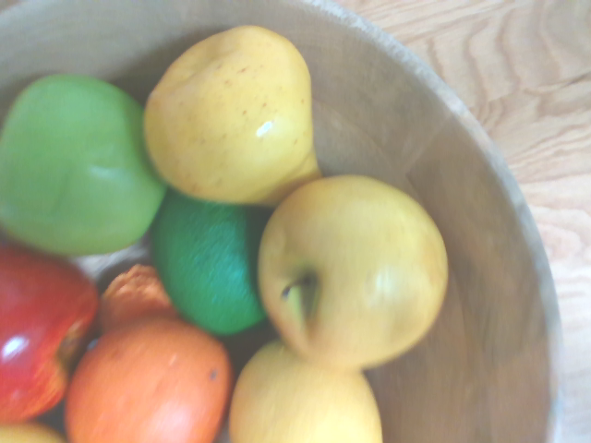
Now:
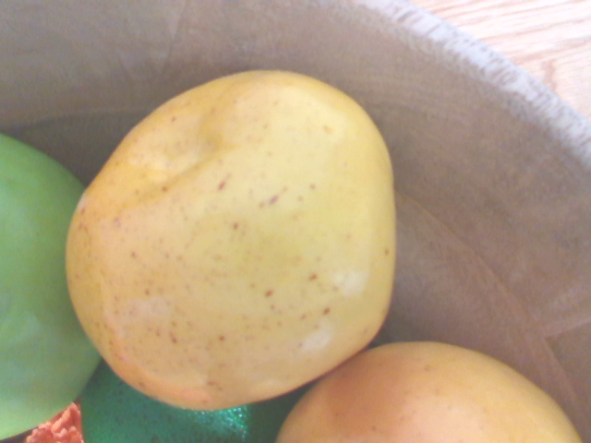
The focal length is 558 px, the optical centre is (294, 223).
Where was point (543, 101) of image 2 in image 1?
[370, 30]
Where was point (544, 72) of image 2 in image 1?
[427, 45]
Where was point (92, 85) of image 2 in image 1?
[140, 55]
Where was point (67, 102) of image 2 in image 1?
[126, 67]
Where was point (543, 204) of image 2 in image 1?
[385, 89]
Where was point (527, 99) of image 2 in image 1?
[362, 30]
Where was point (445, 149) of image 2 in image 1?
[333, 67]
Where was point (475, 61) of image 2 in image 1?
[334, 14]
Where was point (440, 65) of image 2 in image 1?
[319, 19]
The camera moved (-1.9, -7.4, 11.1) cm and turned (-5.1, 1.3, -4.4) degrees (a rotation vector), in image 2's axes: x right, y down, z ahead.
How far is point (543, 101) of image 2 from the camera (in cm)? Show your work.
In image 1: (370, 30)
Lens distortion: small
With the camera's turn undone = (370, 30) rotated by (5.1, -1.3, 4.4) degrees = (377, -21)
Parallax in x = 377 - 543 = -166 px
Pixels from centre = 377 - 294 = 83 px
Depth = (focal length * move right - pixels from centre * move ahead) / parallax = (558 * (-1.9) - 83 * 11.1) / (-166) = (-1060.2 - 921.3) / (-166) = -1981.5 / (-166) = 11.9 cm
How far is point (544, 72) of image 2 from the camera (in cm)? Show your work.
In image 1: (427, 45)
Lens distortion: small
With the camera's turn undone = (427, 45) rotated by (5.1, -1.3, 4.4) degrees = (433, 0)
Parallax in x = 433 - 544 = -111 px
Pixels from centre = 433 - 294 = 139 px
Depth = (focal length * move right - pixels from centre * move ahead) / parallax = (558 * (-1.9) - 139 * 11.1) / (-111) = (-1060.2 - 1542.9) / (-111) = -2603.1 / (-111) = 23.5 cm
